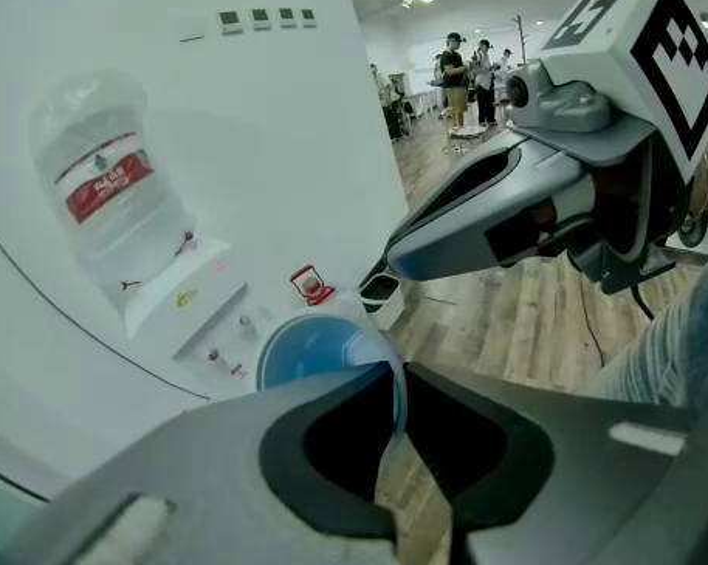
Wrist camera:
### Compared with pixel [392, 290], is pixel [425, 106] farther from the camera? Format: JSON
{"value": true}

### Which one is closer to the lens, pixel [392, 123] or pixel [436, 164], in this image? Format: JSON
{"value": "pixel [436, 164]"}

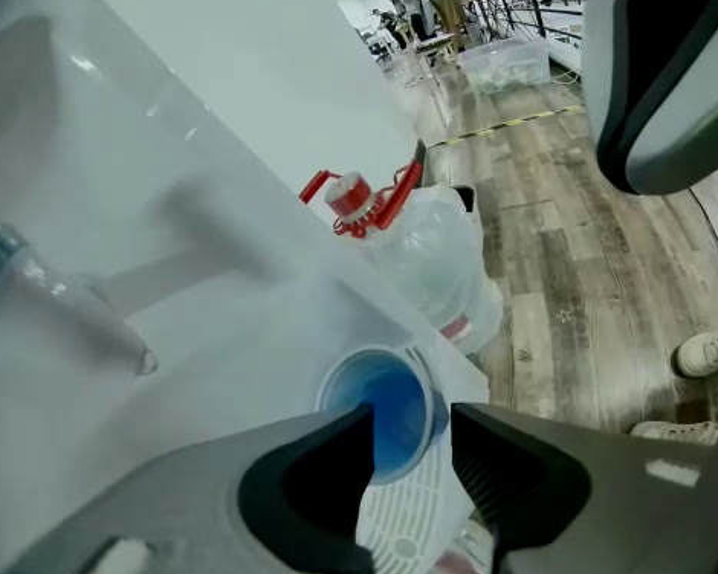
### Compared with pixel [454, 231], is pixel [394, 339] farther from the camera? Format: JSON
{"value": false}

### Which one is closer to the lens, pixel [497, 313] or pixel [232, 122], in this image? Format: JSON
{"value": "pixel [232, 122]"}

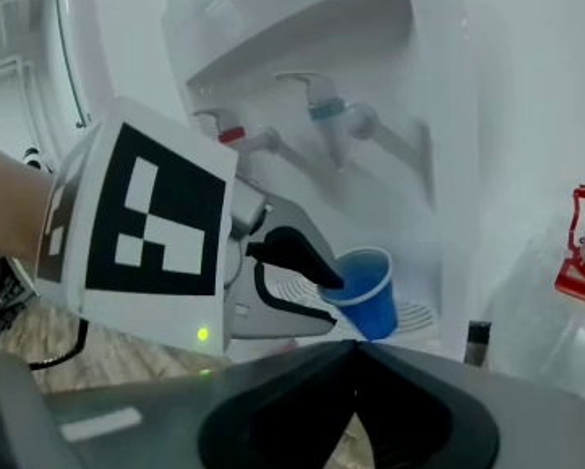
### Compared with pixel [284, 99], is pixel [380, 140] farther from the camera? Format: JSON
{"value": false}

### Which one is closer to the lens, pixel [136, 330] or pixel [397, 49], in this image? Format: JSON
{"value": "pixel [136, 330]"}

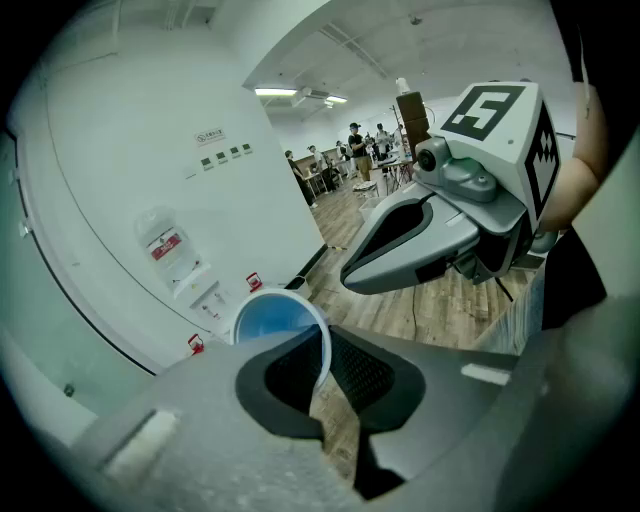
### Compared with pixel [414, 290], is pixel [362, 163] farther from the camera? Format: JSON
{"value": true}

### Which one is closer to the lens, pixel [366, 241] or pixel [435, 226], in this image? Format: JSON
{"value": "pixel [435, 226]"}

